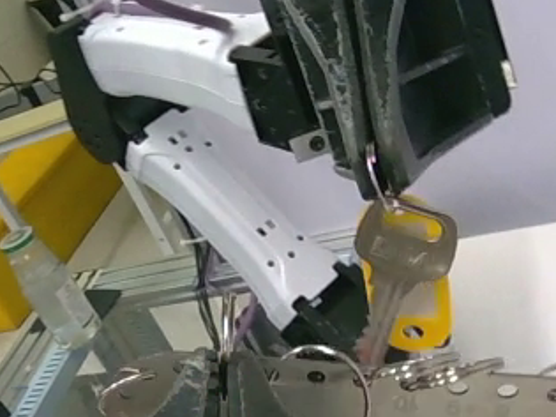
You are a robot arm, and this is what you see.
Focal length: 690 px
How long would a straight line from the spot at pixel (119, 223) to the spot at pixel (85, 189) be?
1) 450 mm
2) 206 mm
2
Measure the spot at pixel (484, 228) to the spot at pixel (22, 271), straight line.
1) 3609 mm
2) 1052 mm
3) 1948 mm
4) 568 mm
4
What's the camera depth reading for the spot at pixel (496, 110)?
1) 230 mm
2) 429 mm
1
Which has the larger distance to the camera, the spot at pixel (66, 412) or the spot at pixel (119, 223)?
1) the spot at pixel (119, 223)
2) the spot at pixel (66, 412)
1
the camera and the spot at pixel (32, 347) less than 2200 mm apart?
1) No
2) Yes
2
